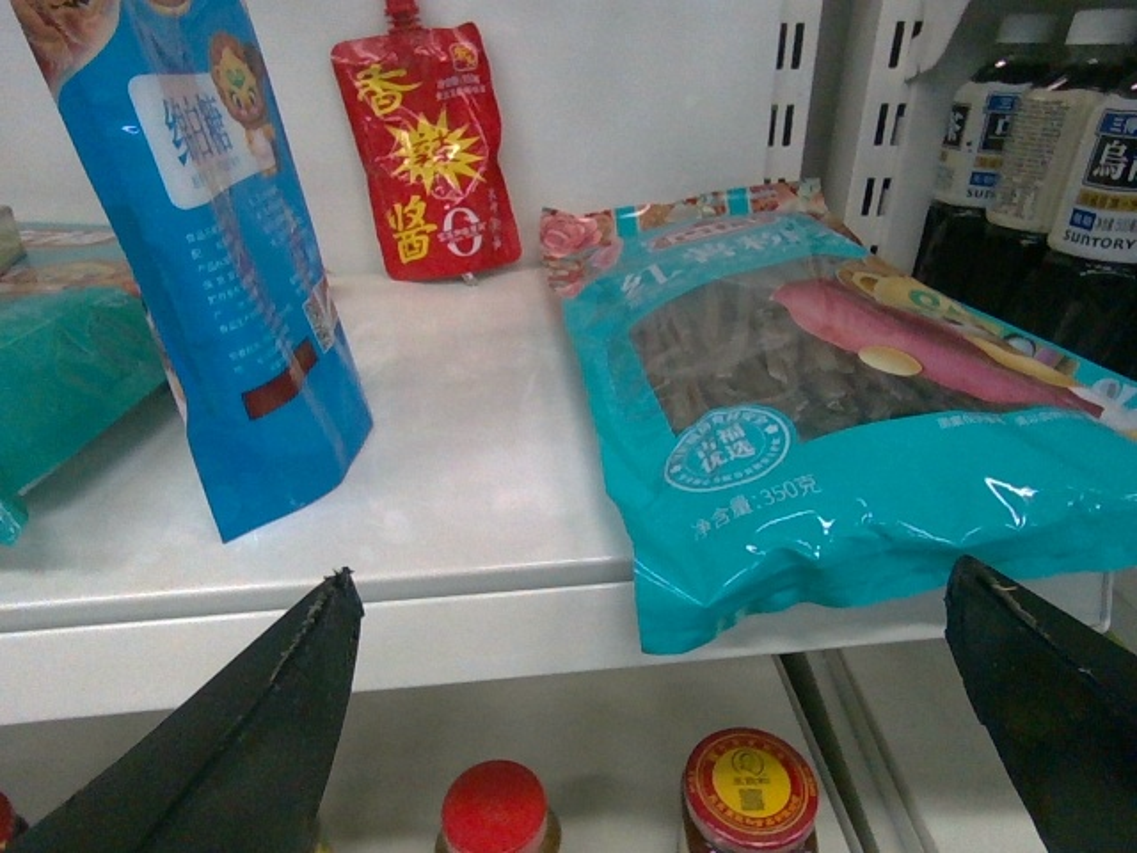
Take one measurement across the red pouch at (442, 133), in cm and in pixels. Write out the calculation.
True size ~ 9.2 cm
Edges: (361, 155), (499, 119)
Size in the image = sqrt((499 - 361)**2 + (155 - 119)**2) = 143 px
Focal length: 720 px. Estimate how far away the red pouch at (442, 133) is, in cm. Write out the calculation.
Distance = focal length * true size / size in the image = 720 * 9.2 / 143 = 46.3 cm
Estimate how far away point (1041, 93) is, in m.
0.387
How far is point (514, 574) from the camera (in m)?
0.227
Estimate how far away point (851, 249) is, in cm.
35.2
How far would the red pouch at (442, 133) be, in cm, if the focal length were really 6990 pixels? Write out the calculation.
Distance = focal length * true size / size in the image = 6990 * 9.2 / 143 = 449.7 cm
